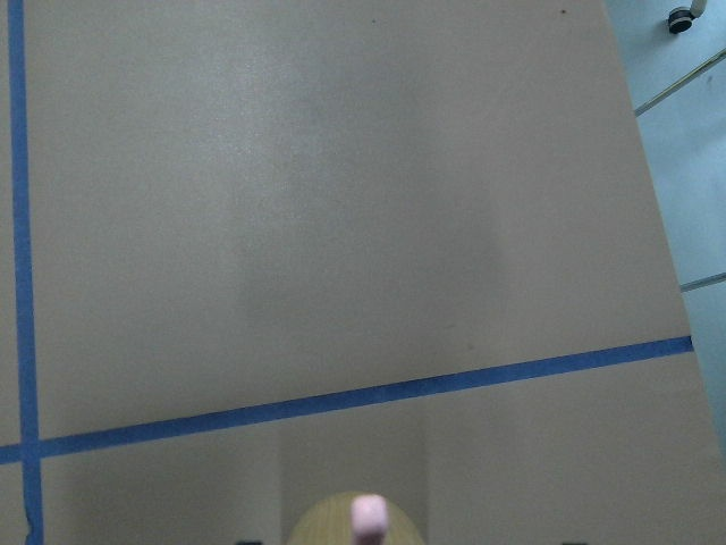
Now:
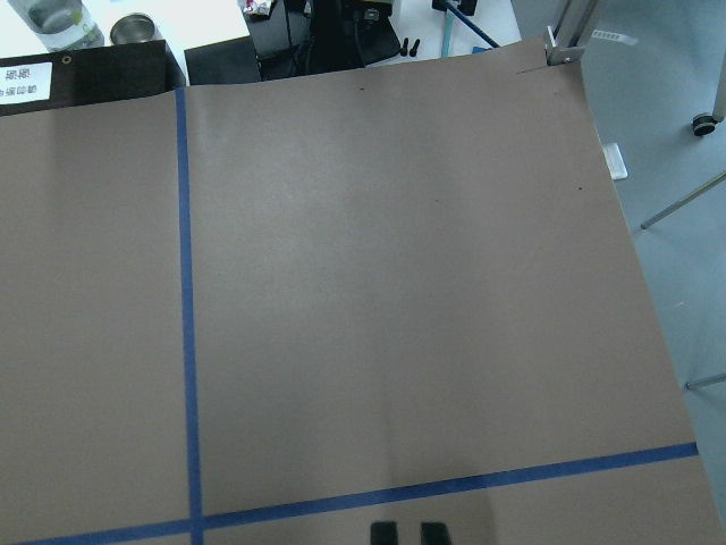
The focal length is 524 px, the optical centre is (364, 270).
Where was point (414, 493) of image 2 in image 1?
[332, 403]
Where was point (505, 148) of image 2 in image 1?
out of view
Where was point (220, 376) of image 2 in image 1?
[66, 253]
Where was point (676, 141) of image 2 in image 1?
[649, 40]
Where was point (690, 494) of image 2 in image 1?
[679, 400]
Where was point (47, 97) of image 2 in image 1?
out of view
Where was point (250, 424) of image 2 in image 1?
[108, 316]
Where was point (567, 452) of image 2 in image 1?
[531, 350]
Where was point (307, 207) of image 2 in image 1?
[193, 24]
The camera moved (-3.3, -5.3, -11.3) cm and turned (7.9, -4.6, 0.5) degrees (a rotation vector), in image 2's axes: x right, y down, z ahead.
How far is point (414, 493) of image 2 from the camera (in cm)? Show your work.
In image 1: (332, 403)
Lens distortion: small
Without the rotation = (332, 403) rotated by (-7.9, 4.6, -0.5) degrees = (375, 483)
Shift in x = 375 − 414 = -39 px
Pixels from centre = 375 − 364 = 11 px
Depth = (focal length × move right − pixels from centre × move ahead) ÷ shift = (524 × (-3.3) − 11 × (-11.3)) ÷ (-39) = (-1729.2 − (-124.3)) ÷ (-39) = -1604.9 ÷ (-39) = 41.2 cm
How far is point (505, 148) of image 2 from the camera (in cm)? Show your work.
In image 1: out of view, so can't triangulate
Depth ≈ 50.1 cm
